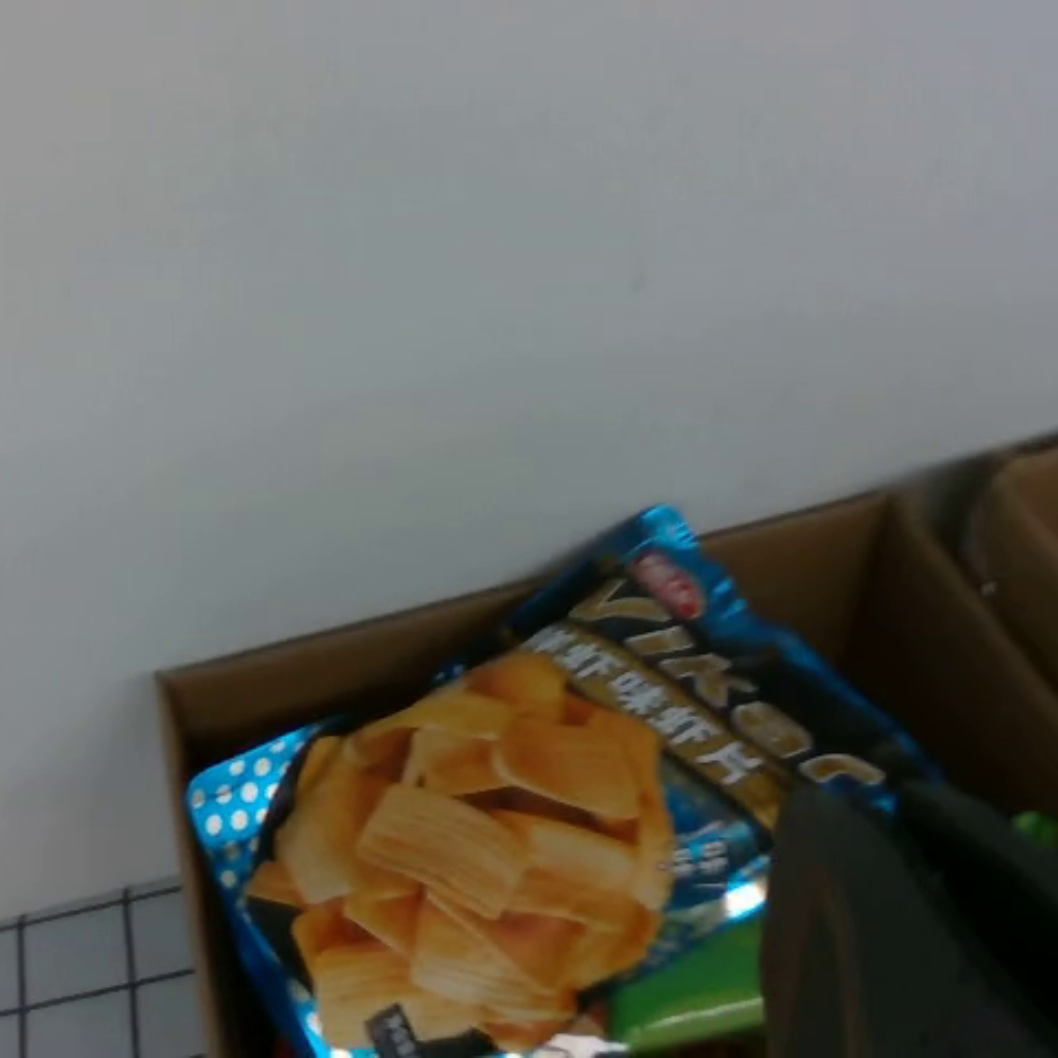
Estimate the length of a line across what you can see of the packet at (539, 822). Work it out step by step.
Physical size ~ 23.6 cm
Edges: (259, 989), (817, 659)
Apparent size = sqrt((817 - 259)**2 + (989 - 659)**2) = 648 px
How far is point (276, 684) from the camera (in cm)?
54.2
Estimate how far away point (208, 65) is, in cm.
35.1
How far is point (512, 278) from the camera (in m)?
0.427
